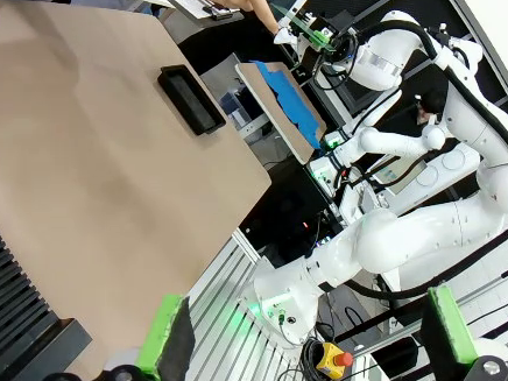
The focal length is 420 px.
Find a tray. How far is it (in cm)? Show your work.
Position in the image: (188, 98)
Edge pixels: (167, 66), (213, 131)
Size in the image = √((213 - 167)² + (131 - 66)²) = 80 px
Real size ≈ 19.1 cm
Distance = focal length × real size / size in the image = 420 × 19.1 / 80 = 100.3 cm
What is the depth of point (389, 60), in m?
0.905
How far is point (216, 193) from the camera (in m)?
0.867
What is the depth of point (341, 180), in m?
2.310
